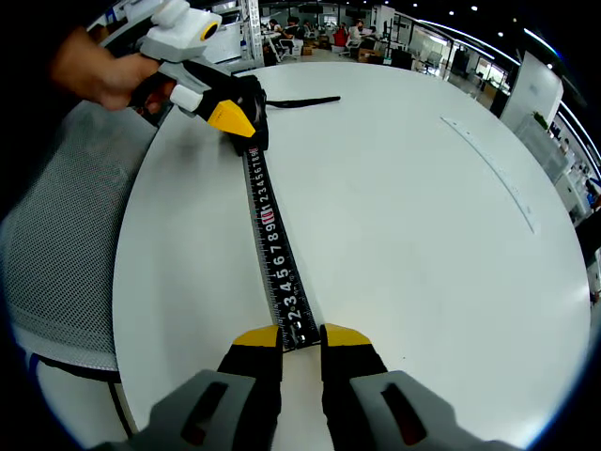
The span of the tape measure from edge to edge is 0.02 metres.
